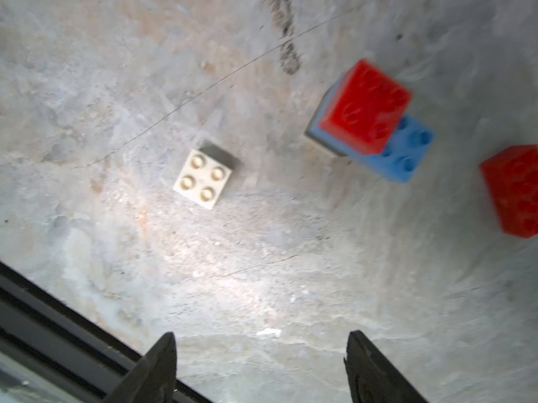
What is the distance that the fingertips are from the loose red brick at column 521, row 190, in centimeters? 23 centimeters.
